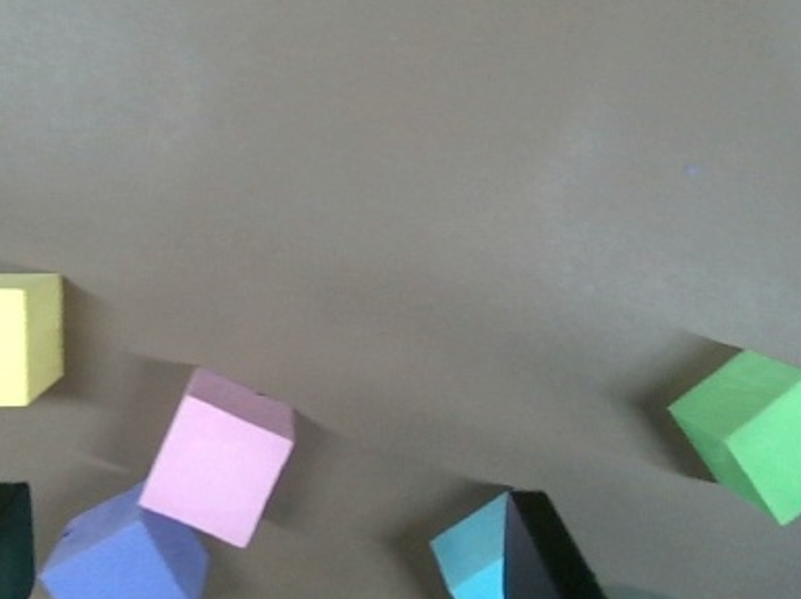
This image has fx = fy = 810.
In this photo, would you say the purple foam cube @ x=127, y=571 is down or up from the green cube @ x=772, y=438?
down
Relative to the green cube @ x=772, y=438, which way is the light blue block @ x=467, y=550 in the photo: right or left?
left
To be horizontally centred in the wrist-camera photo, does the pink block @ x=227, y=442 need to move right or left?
right
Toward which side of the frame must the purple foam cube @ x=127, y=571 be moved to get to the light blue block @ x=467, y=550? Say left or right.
right
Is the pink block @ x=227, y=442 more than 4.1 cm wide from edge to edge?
Yes
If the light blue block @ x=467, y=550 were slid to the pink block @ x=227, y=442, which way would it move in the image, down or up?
up
